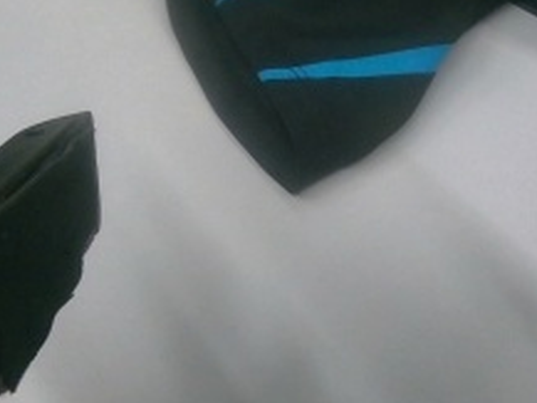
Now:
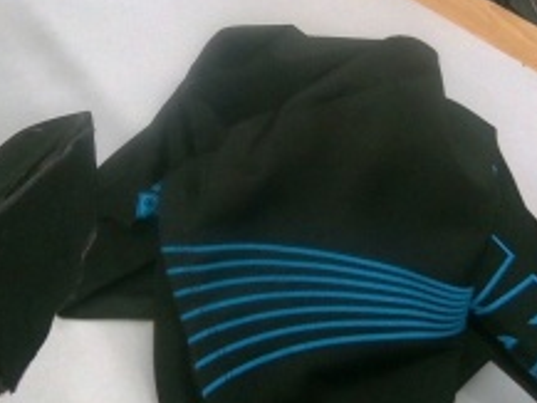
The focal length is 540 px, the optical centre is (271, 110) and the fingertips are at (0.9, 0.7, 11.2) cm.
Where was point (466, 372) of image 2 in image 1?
[491, 2]
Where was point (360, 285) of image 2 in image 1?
out of view
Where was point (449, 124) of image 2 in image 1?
out of view
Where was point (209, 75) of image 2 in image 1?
out of view
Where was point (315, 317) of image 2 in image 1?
out of view
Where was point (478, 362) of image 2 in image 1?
out of view
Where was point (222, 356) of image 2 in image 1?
out of view
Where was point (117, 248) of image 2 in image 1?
out of view
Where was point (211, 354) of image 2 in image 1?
out of view
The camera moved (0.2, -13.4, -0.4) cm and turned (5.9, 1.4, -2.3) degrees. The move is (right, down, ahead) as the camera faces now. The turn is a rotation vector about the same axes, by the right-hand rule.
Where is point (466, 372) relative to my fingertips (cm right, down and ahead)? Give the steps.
Match in image 1: (491, 2)
Lens distortion: small
Without the rotation = (491, 2) rotated by (-5.9, -1.4, 2.3) degrees = (476, 68)
Parallax in y = 68 − 372 = -304 px
Pixels from centre = 68 − 110 = -42 px
Depth = (focal length × move down − pixels from centre × move ahead) ÷ parallax = (540 × (-13.4) − (-42) × (-0.4)) ÷ (-304) = (-7236 − 16.8) ÷ (-304) = -7252.8 ÷ (-304) = 23.9 cm
Right of the camera = (x − centre x) × depth ÷ focal length = (466 − 271) × 23.9 ÷ 540 = 8.6 cm
Down from the camera = (y − centre y) × depth ÷ focal length = (372 − 110) × 23.9 ÷ 540 = 11.6 cm
From the fingertips = (right, down, depth) − fingertips = (8.6, 11.6, 23.9) − (0.9, 0.7, 11.2) = (7.7, 10.9, 12.7) cm
Between the fingers? no
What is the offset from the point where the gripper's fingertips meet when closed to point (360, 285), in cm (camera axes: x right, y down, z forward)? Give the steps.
Match in image 1: out of view, so can't triangulate
Estimated depth ≈ 21.5 cm
Right of the camera = (x − centre x) × depth ÷ focal length = (360 − 271) × 21.5 ÷ 540 = 3.5 cm
Down from the camera = (y − centre y) × depth ÷ focal length = (285 − 110) × 21.5 ÷ 540 = 7.0 cm
From the fingertips = (right, down, depth) − fingertips = (3.5, 7.0, 21.5) − (0.9, 0.7, 11.2) = (2.6, 6.3, 10.3) cm
Between the fingers? no
